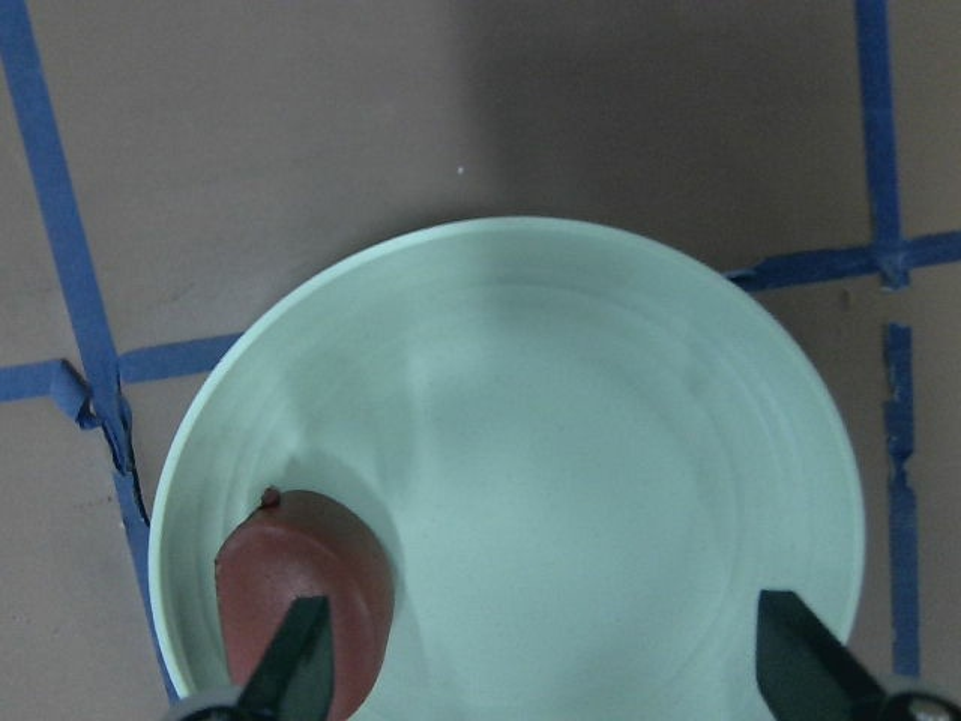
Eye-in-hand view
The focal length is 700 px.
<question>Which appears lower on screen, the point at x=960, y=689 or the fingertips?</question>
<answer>The point at x=960, y=689</answer>
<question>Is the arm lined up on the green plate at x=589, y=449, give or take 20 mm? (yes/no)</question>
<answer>No</answer>
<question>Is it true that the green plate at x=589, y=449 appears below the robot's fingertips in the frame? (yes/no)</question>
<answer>No</answer>
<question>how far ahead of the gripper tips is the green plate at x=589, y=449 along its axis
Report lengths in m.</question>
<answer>0.055 m</answer>
